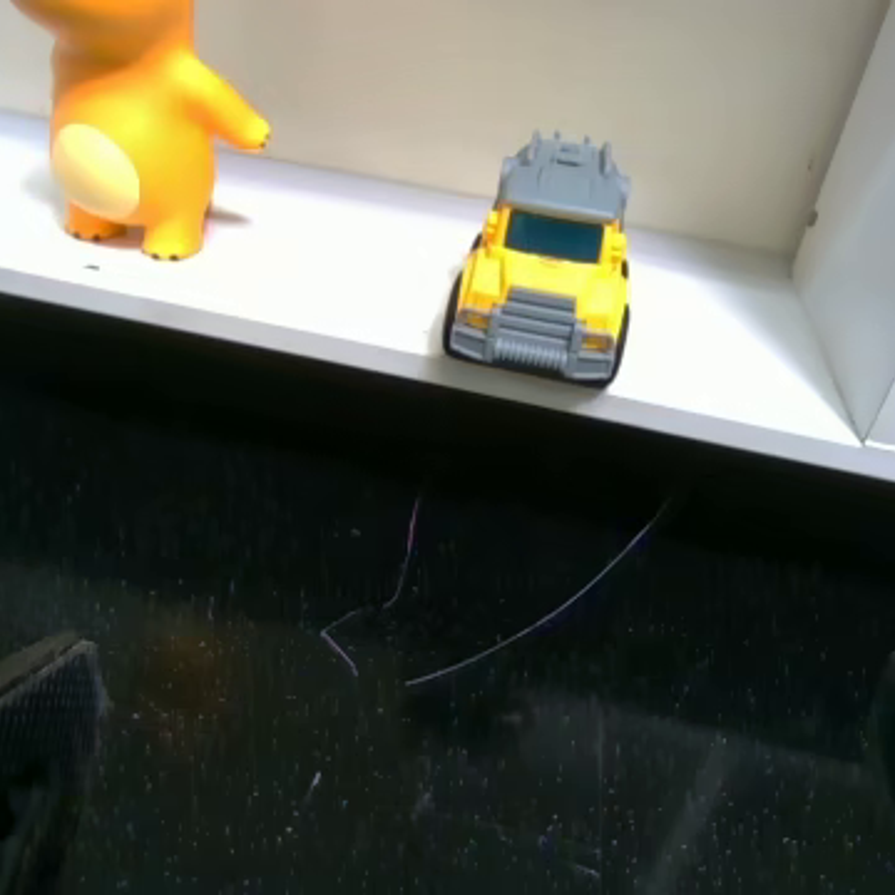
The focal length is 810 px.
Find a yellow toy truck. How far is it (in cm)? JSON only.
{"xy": [538, 309], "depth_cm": 26.2}
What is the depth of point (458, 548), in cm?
35.7
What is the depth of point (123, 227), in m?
0.358
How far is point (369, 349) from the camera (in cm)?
30.7
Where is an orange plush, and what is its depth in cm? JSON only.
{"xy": [145, 108], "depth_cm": 30.6}
